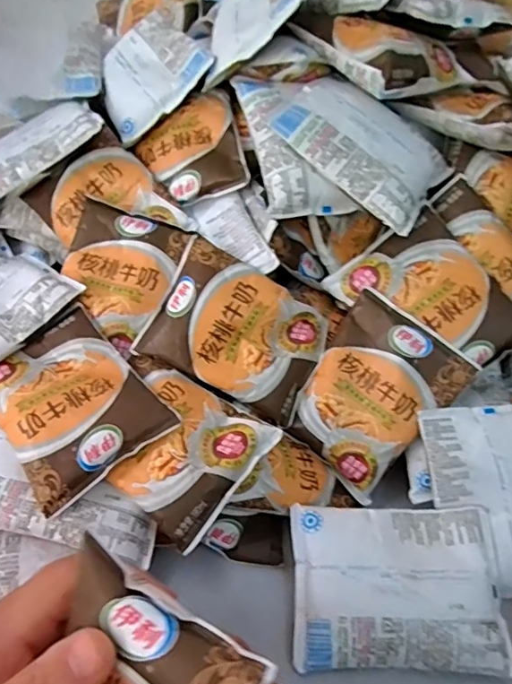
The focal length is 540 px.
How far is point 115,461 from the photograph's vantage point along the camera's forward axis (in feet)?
1.069

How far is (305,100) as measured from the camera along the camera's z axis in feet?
1.354

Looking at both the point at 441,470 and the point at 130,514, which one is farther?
the point at 441,470

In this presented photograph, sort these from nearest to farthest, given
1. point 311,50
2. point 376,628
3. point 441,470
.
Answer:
point 376,628 < point 441,470 < point 311,50

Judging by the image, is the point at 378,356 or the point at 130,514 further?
the point at 378,356

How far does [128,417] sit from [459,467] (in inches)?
8.76

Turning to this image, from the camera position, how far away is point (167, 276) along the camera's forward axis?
1.312ft

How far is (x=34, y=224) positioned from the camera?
45.9 cm

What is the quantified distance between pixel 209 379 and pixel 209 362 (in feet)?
0.040

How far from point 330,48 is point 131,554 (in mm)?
384

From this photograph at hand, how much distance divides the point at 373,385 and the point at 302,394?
5.1 cm

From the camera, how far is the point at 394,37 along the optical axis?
40.5 cm

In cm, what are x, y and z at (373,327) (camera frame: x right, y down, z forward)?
(8.5, -1.0, 39.4)

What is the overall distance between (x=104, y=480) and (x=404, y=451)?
20.9cm

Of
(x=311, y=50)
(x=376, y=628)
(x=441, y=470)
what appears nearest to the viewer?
(x=376, y=628)

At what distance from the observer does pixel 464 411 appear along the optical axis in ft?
1.249

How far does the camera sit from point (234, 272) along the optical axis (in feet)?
1.271

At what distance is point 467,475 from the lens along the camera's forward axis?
0.362 metres

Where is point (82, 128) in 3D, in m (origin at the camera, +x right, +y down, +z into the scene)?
(-0.133, -0.162, 0.413)

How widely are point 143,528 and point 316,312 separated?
0.198 meters

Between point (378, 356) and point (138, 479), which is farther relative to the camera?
point (378, 356)

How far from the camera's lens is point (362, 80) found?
0.406 meters

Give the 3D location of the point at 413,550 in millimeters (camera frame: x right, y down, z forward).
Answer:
(100, 133, 340)
